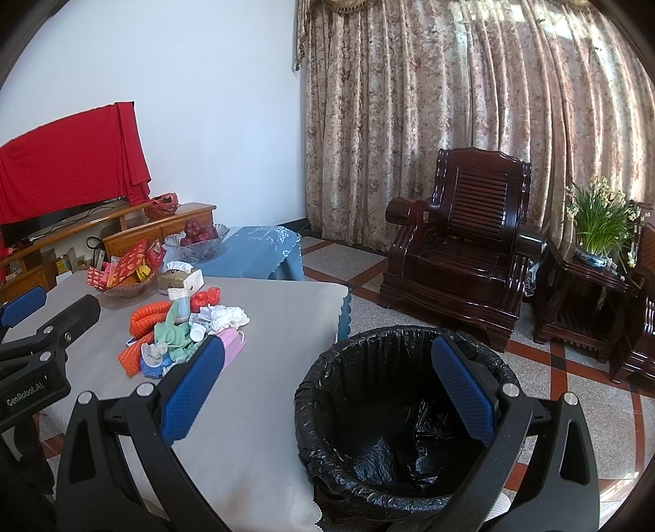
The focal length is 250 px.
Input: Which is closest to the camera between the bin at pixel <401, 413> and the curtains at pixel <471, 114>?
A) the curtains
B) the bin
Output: B
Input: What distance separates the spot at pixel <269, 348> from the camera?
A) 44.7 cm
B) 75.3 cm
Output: A
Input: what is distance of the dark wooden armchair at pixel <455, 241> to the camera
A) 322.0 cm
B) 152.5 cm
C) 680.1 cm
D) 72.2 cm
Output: B
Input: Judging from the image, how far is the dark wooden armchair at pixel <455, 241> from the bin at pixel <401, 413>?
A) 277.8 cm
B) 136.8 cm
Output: B
